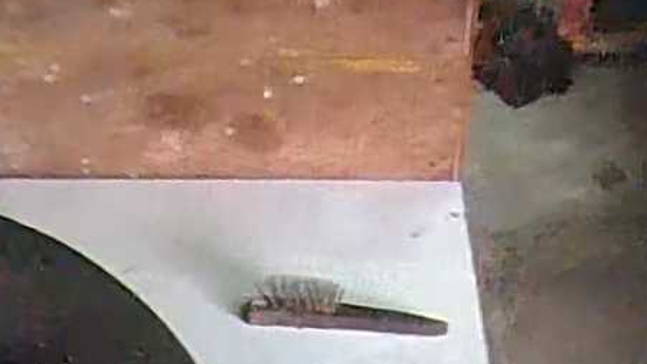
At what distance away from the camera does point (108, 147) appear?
3.528ft

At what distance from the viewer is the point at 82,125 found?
3.490 ft

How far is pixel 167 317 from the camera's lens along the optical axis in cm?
89.7

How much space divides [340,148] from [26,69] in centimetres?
35.0

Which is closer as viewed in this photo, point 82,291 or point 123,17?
point 82,291

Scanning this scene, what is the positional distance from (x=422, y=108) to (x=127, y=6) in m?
0.335

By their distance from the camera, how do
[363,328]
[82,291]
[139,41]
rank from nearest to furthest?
[82,291], [363,328], [139,41]

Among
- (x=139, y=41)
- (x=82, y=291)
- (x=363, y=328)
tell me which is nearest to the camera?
(x=82, y=291)

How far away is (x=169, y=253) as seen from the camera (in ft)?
3.063

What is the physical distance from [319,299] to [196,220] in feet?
0.548

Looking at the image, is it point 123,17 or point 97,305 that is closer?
point 97,305

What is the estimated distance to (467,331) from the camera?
2.995 feet

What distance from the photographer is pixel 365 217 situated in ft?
3.403

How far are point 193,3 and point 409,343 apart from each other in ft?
1.371

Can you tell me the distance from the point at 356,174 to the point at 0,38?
40.9cm

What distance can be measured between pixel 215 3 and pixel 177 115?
0.187 m

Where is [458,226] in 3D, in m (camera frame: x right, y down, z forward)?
(0.156, 0.051, 1.024)

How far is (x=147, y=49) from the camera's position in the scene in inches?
40.18

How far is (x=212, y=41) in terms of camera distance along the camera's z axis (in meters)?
1.009

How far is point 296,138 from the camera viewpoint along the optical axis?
41.55 inches

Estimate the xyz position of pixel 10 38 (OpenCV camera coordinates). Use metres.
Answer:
(-0.323, -0.148, 0.984)

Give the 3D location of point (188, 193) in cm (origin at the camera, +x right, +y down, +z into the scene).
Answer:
(-15.4, 1.4, 104.9)
